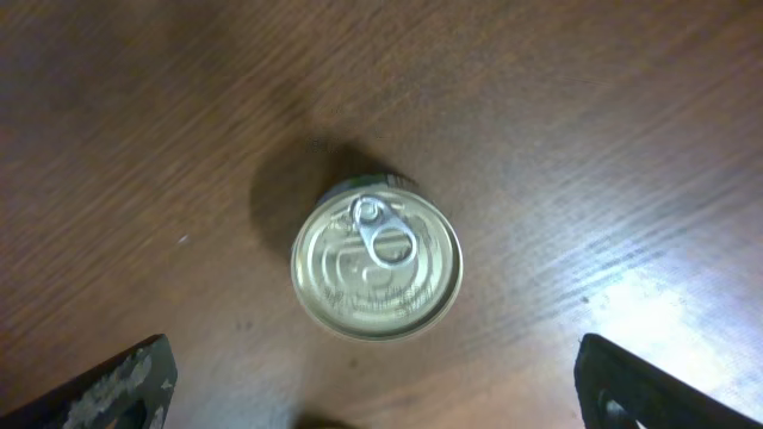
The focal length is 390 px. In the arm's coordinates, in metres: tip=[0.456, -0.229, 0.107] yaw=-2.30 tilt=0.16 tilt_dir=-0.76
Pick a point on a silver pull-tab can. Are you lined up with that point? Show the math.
Silver pull-tab can: at (377, 261)
Going straight down, the gripper lands at: (378, 245)
Error right in the picture: about 0.000 m
Error up in the picture: about -0.007 m
Picture right, in the arm's axes = (cos(yaw), sin(yaw)) = (cos(-2.30), sin(-2.30)) = (-0.666, -0.746)
Picture up, in the arm's axes = (-sin(yaw), cos(yaw)) = (0.746, -0.666)
Move = error right * picture right + error up * picture up = 0.000 * (-0.666, -0.746) + (-0.007) * (0.746, -0.666) = (-0.005, 0.005) m
Target = tip + move = (0.456, -0.229) + (-0.005, 0.005) = (0.451, -0.224) m
Length of the move = sqrt((-0.005)^2 + 0.005^2) = 0.007 m
Lined up (within 0.02 m)? 0.007 < 0.02, so yes
